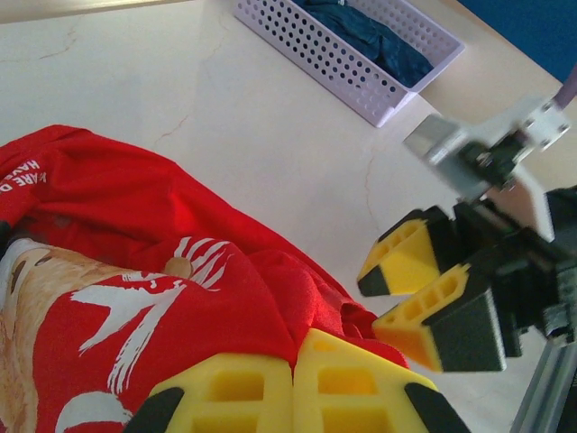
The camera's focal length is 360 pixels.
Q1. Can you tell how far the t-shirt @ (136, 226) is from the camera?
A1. around 30 centimeters

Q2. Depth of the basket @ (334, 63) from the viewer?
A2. around 52 centimeters

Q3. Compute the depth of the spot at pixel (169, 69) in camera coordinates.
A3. around 46 centimeters

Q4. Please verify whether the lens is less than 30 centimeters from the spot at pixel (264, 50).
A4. no

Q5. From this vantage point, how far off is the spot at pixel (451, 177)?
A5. around 17 centimeters

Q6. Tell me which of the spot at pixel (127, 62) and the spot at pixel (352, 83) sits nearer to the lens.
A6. the spot at pixel (127, 62)

